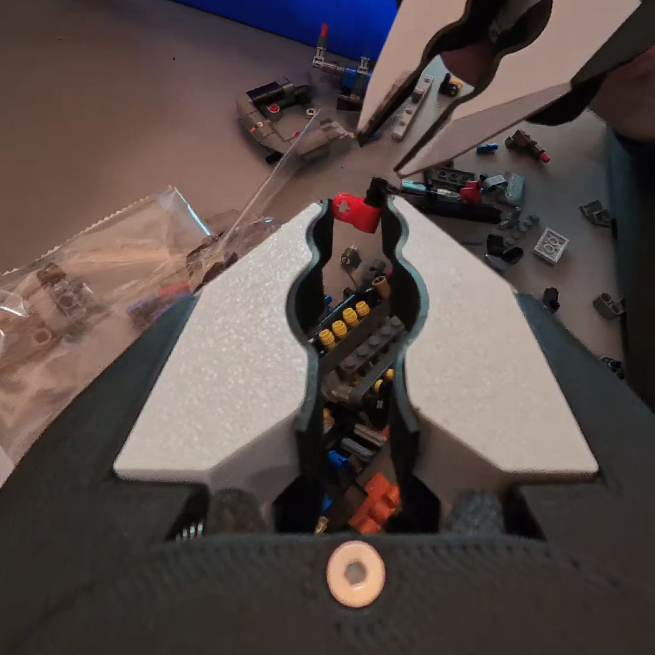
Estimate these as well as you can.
Distance from camera to pixel [266, 418]: does it exceed 3 cm?
[a] No
[b] Yes
b
Find the real distance, not the image one, between pixel [591, 224] and pixel [532, 403].
[a] 49 cm
[b] 29 cm
b
What distance is pixel [300, 518] from the camera at?
[a] 36 cm
[b] 18 cm
b
